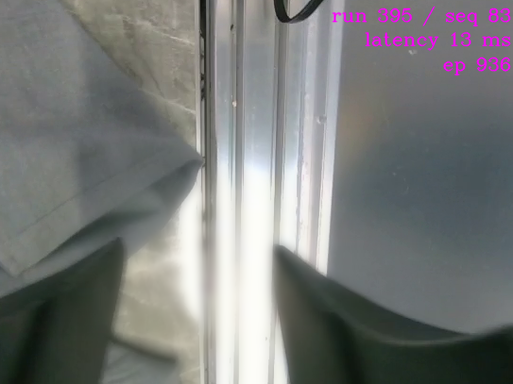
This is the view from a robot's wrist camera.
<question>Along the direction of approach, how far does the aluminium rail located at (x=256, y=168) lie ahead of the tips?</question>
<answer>Approx. 10 cm.</answer>
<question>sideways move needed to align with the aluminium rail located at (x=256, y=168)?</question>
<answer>I'd say 3 cm right.</answer>
